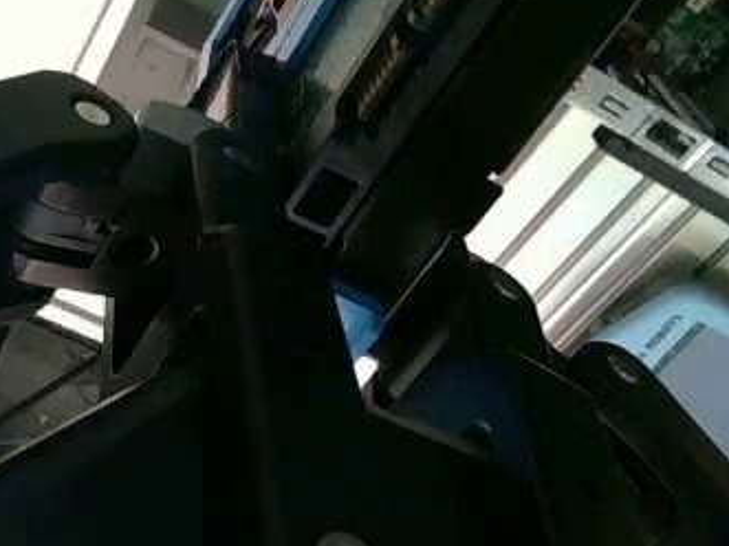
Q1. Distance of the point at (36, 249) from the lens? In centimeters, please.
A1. approximately 10.3 centimeters

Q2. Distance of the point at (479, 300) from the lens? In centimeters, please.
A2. approximately 12.2 centimeters

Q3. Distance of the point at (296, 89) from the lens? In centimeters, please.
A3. approximately 14.3 centimeters

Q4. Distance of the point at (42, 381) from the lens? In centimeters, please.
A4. approximately 174.2 centimeters

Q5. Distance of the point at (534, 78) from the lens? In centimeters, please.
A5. approximately 10.9 centimeters

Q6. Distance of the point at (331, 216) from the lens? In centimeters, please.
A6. approximately 11.8 centimeters

